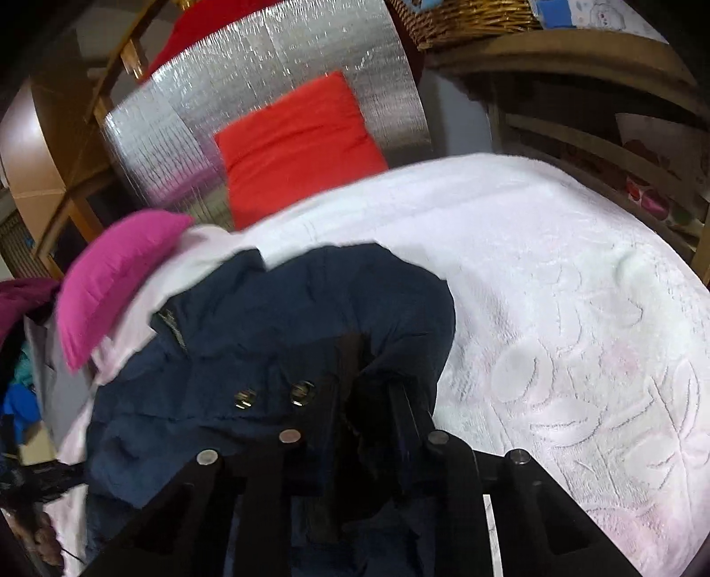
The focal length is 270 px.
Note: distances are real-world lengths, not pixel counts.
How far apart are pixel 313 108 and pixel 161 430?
702 mm

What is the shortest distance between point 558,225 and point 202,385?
36.9cm

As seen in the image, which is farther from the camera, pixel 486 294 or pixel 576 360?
pixel 486 294

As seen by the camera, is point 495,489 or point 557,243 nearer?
point 495,489

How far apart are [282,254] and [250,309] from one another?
0.153 meters

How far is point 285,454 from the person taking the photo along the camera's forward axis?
0.067 metres

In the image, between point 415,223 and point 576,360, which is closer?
point 576,360

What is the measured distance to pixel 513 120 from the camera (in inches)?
22.26

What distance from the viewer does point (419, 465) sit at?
0.068 m

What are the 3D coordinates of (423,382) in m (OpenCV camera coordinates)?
(0.028, 0.031, 0.117)

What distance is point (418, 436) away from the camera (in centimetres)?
7.7

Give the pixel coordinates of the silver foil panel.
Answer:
(275, 76)

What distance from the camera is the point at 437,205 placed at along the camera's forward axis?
0.323 metres

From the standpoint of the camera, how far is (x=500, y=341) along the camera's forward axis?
0.175 meters

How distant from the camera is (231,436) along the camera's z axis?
5.67 inches

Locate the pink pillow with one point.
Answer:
[111, 280]

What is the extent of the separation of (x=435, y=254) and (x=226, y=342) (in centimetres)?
21.2

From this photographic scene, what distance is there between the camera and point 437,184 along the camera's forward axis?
372 mm

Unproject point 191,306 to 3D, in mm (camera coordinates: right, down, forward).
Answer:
(-190, -7, 268)
